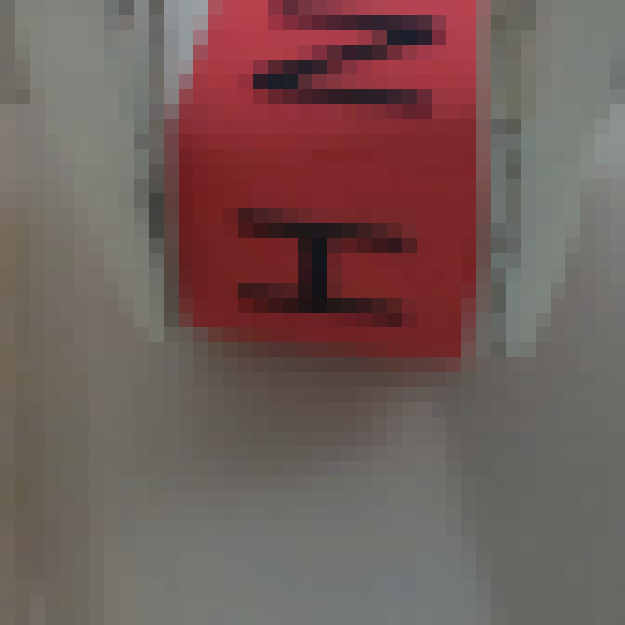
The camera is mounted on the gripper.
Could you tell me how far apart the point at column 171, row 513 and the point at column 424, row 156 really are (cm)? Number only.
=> 5.4
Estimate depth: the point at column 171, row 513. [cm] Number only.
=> 19.1
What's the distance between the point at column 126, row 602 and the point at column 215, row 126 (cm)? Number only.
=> 5.7
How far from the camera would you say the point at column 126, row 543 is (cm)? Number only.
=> 18.9
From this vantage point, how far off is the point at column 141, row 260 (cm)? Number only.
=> 17.9
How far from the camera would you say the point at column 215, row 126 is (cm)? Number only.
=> 17.3
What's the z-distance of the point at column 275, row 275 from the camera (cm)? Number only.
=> 18.7
